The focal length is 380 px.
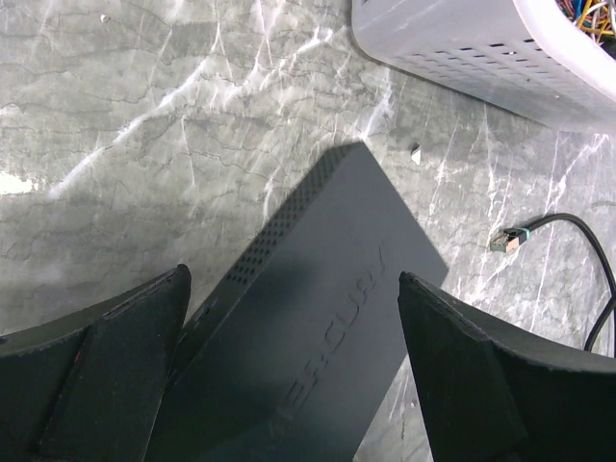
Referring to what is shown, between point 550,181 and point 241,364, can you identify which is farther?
point 550,181

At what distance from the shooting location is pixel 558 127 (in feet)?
1.09

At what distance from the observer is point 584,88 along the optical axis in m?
0.19

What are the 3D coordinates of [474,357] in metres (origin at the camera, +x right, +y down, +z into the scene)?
(0.037, 0.027, 0.082)

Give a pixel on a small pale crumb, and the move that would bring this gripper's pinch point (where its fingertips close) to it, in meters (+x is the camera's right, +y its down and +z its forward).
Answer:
(416,152), offset (0.076, -0.069, 0.090)

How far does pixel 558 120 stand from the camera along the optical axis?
294 mm

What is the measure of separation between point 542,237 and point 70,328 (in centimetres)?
38.4

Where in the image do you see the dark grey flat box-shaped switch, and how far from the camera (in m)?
(337,221), 0.173 m

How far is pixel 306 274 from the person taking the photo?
0.532 ft

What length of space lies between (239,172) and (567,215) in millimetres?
363

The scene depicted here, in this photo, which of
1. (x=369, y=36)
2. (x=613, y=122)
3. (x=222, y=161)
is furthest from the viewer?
(x=613, y=122)

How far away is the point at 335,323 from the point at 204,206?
3.02 inches

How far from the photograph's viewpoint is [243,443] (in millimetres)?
141

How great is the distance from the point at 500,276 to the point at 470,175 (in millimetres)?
91

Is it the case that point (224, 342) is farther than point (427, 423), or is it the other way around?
point (224, 342)

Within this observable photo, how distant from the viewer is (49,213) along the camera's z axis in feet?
0.41

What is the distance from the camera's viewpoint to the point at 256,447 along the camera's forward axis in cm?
14.4

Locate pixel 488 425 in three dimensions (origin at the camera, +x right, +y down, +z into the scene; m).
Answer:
(0.037, 0.039, 0.076)

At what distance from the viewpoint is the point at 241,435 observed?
0.460 feet
